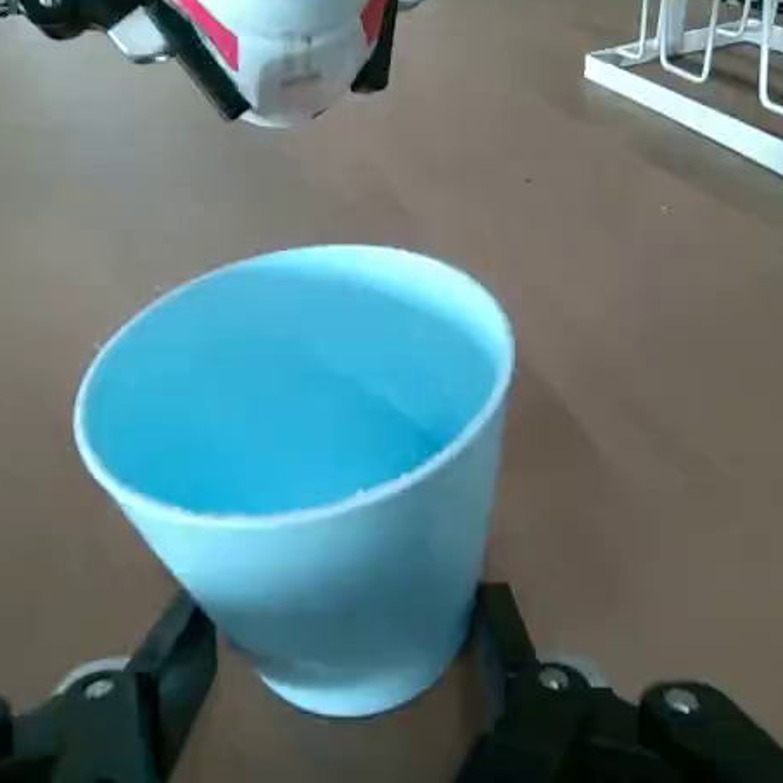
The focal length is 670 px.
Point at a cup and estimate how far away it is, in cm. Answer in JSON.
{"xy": [298, 474], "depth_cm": 17.1}
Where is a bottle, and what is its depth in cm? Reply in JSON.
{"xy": [277, 21], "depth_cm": 15.3}
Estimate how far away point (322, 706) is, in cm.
14.8
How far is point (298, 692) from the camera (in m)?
0.144
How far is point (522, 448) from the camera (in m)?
0.207
